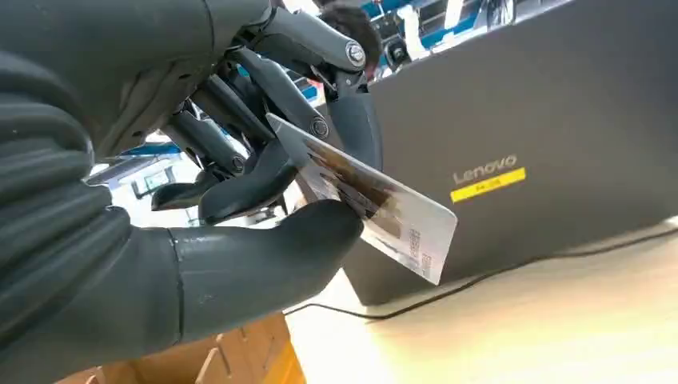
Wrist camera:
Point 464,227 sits 372 mm from the camera.
